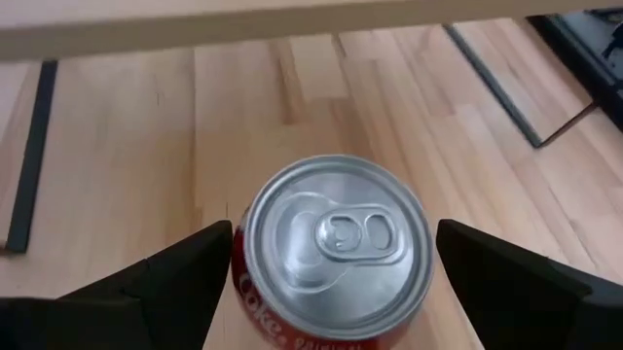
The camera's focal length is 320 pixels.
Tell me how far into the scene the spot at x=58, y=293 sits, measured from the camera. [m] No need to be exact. around 0.18 m
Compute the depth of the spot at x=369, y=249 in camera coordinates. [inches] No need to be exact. around 4 in
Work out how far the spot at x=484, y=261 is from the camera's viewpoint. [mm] around 82 mm
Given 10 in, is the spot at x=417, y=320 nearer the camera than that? yes
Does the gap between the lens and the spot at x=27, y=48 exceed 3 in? yes
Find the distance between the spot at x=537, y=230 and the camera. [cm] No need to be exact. around 24 cm
